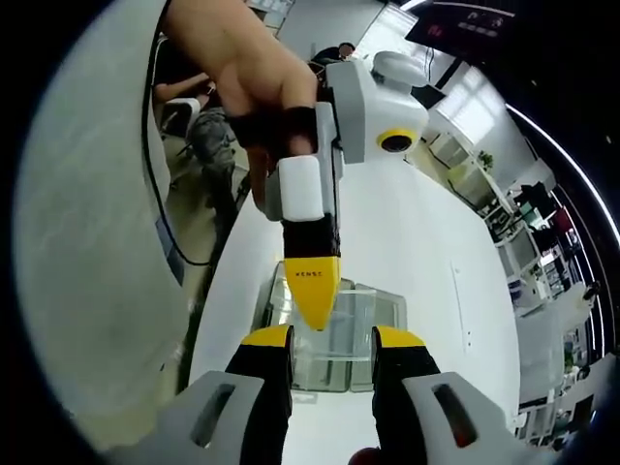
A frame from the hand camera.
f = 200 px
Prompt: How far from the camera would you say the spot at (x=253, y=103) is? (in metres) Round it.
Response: 0.11

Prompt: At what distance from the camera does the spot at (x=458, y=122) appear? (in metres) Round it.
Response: 3.58

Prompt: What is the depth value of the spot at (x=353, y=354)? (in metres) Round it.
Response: 0.12

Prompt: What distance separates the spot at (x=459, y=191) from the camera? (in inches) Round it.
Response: 136

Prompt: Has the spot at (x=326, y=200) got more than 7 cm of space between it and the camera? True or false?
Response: True.

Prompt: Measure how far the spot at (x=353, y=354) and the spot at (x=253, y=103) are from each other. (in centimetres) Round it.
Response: 18

